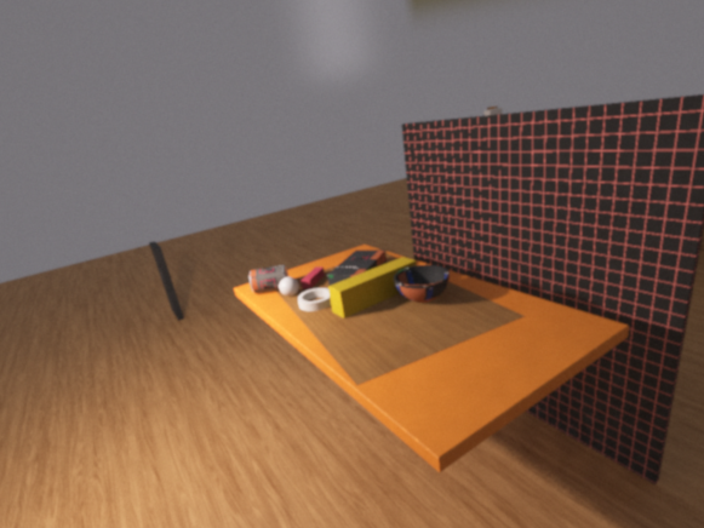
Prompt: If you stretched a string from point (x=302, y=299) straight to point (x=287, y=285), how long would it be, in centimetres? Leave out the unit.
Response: 9.2

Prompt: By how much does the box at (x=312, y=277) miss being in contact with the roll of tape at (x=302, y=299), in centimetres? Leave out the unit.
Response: 6.1

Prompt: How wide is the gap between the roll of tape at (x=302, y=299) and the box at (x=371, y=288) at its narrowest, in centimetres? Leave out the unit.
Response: 3.8

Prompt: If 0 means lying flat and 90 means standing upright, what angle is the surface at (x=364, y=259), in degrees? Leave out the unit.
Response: 1

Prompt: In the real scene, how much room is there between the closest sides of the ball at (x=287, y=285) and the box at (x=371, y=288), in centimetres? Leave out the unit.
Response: 17.6

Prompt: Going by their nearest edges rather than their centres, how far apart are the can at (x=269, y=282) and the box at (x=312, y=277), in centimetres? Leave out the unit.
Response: 4.3

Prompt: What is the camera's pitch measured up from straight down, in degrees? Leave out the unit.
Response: 70

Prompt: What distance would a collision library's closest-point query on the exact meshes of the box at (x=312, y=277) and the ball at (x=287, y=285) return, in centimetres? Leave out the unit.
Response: 1.8

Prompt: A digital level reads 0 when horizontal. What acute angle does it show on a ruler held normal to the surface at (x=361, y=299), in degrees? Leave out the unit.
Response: 0

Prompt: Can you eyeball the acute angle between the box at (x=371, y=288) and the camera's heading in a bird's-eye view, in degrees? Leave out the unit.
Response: 58

